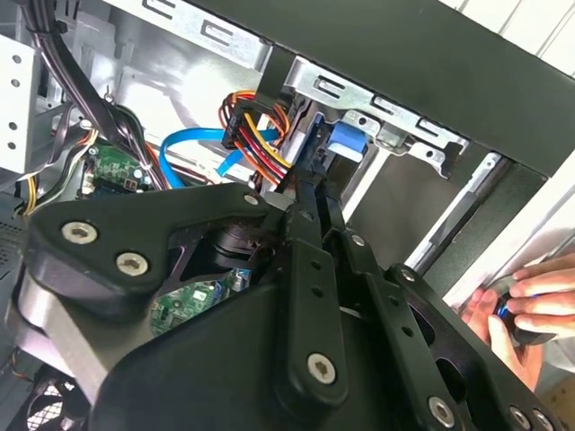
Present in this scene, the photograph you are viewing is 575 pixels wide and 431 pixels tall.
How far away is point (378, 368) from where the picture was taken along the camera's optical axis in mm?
78

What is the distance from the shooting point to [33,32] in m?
0.161

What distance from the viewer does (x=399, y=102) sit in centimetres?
14.2

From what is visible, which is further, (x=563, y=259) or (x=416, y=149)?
(x=563, y=259)

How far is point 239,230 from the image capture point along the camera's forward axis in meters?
0.107

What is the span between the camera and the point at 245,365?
0.066 m

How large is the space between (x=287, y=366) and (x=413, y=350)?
0.033 m

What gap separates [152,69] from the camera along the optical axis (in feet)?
0.972

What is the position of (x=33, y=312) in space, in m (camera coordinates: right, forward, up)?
(-0.050, 0.070, -0.020)

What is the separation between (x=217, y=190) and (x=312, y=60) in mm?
66

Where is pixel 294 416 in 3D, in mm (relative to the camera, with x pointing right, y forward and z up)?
(1, 60, -34)

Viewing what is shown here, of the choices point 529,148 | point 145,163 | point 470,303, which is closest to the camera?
point 529,148

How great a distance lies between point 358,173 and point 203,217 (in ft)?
0.337

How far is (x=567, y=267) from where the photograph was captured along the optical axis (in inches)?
14.11

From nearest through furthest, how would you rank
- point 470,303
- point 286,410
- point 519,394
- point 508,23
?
1. point 286,410
2. point 519,394
3. point 508,23
4. point 470,303

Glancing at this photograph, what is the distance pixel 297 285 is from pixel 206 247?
40 mm

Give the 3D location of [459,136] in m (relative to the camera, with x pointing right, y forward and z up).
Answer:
(0.073, 0.149, 0.032)

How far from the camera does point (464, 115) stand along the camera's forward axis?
0.464 ft

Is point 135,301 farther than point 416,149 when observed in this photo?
No

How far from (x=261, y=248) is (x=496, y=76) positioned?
0.361 feet

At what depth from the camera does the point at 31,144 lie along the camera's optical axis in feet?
0.547

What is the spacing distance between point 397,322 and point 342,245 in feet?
0.133

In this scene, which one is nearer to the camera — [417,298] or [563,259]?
[417,298]
